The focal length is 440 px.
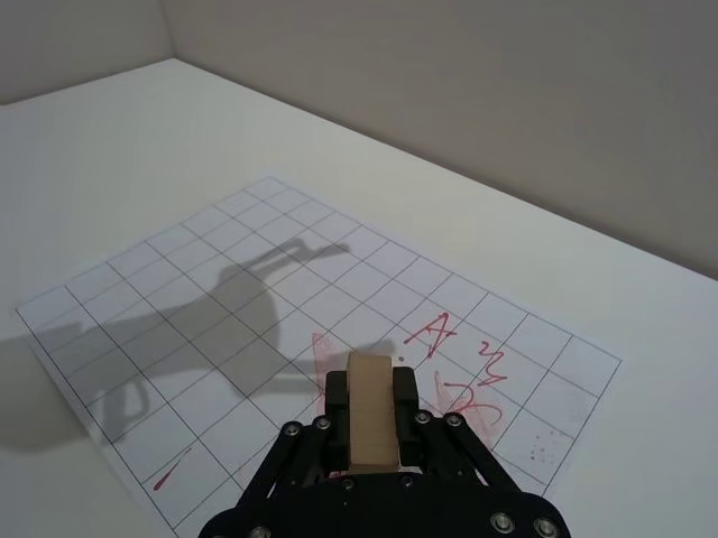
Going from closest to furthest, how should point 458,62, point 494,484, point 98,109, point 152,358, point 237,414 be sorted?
point 494,484, point 237,414, point 152,358, point 458,62, point 98,109

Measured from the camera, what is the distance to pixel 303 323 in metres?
0.27

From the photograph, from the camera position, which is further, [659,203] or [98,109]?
[98,109]

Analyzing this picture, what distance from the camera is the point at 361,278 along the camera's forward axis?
11.32 inches

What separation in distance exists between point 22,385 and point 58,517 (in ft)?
0.28

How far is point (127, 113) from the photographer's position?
0.47m

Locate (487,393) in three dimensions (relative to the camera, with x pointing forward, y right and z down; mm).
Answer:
(223, 65, 63)

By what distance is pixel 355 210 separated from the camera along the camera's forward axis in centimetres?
33.7

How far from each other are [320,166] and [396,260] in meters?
0.13

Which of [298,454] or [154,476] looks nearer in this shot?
[298,454]

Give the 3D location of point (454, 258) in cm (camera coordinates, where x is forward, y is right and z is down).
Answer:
(29.5, 6.4, -0.7)

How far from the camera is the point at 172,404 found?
0.749 ft

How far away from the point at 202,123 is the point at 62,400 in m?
0.31

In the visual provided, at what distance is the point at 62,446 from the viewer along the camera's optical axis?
21.3 centimetres

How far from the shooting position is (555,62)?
0.28 meters

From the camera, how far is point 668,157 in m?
0.27

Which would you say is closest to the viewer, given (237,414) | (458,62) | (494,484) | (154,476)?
(494,484)

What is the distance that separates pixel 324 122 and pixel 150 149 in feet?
0.55

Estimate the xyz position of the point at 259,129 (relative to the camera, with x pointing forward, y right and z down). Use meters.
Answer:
(0.434, -0.098, -0.138)

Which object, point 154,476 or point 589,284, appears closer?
point 154,476

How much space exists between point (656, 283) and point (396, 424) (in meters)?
0.21

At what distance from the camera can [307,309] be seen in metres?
0.27

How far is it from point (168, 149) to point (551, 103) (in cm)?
33.2
